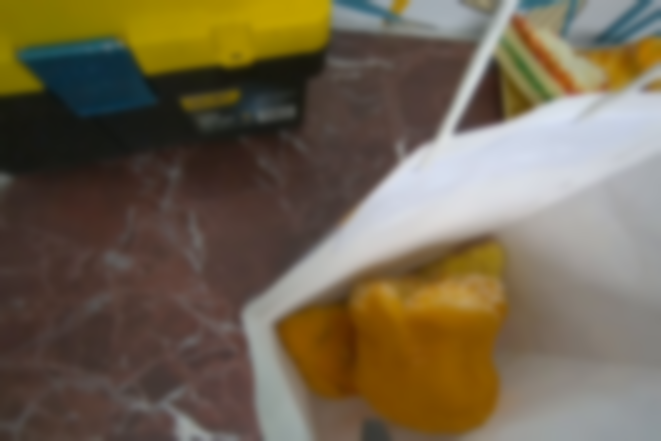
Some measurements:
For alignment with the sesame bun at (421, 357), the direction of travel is right.
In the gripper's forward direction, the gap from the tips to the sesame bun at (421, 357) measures 69 mm.
